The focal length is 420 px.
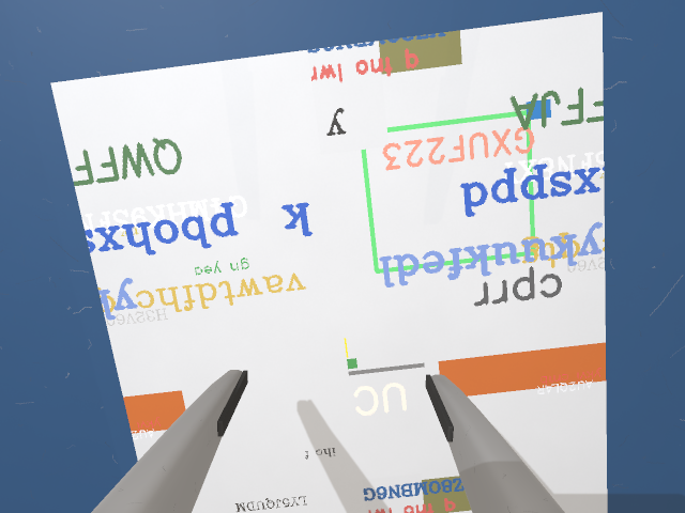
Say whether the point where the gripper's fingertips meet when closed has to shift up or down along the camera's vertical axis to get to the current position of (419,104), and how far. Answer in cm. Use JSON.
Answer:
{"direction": "up", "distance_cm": 10.0}

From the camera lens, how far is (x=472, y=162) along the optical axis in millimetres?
168

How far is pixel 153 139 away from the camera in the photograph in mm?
166

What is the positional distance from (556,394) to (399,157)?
0.124 meters

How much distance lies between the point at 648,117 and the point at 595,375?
0.355ft

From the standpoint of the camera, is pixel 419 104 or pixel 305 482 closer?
pixel 419 104

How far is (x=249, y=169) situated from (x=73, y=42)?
0.080 meters

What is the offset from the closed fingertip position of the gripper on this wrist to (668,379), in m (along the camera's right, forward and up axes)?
(0.144, 0.040, -0.012)

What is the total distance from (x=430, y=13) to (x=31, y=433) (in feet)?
0.798

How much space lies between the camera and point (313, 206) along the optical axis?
0.171 metres

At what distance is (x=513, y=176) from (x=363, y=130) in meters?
0.062

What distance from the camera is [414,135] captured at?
0.544 feet

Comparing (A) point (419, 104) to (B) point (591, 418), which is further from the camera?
(B) point (591, 418)

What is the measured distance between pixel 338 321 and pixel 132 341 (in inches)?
3.49

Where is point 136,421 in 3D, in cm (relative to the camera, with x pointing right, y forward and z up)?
(-9.1, 18.8, -7.3)

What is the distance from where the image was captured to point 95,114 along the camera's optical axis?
164mm

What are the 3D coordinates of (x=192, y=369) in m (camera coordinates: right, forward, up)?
(-0.065, 0.183, -0.049)

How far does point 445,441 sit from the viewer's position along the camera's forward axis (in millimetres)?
190

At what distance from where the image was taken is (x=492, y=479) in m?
0.085

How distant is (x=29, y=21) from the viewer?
159 millimetres

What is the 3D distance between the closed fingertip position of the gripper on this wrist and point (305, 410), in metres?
0.052

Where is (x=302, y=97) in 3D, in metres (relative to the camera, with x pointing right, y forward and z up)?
(-0.015, 0.163, 0.061)

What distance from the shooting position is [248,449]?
0.190 meters
